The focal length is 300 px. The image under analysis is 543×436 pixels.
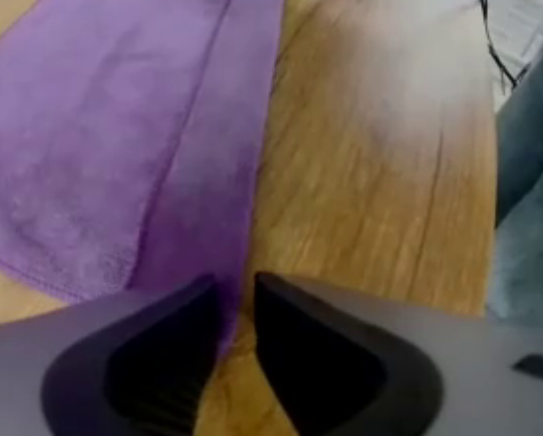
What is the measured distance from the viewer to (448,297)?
12.6 centimetres

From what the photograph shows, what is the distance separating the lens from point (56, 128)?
136 millimetres

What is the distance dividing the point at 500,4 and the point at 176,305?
3.011 m

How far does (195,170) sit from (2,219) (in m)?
0.101

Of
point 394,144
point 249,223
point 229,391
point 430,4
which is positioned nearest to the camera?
point 229,391

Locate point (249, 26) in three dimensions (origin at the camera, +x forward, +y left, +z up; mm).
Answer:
(177, 13, 131)

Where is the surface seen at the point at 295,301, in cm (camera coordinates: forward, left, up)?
(9.4, -0.7, -2.6)

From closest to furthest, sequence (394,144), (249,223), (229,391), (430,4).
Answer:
(229,391)
(249,223)
(394,144)
(430,4)

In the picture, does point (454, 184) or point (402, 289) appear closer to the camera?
point (402, 289)

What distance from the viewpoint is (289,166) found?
0.465ft

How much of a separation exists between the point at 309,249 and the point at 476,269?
0.260ft

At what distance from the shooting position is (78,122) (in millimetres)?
138

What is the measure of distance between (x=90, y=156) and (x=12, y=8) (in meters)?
0.228

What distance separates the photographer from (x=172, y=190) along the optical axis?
131 millimetres

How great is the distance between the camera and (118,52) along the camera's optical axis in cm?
15.9

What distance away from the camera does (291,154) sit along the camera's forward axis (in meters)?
0.144

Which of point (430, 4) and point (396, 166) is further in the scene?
point (430, 4)

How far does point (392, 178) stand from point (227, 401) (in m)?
0.119

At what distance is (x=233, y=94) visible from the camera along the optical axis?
0.154m

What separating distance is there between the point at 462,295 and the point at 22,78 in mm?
280

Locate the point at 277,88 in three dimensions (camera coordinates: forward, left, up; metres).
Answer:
(0.159, -0.005, 0.073)

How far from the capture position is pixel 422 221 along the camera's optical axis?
13.7 cm

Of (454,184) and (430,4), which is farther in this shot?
(430,4)
